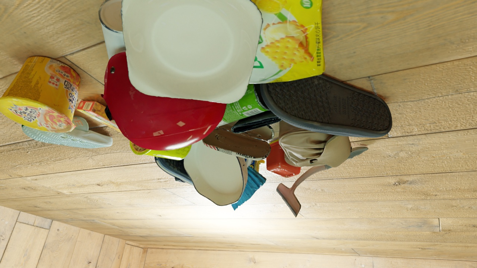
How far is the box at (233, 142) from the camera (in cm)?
76.7
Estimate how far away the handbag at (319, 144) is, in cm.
75.6
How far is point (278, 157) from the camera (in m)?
0.843
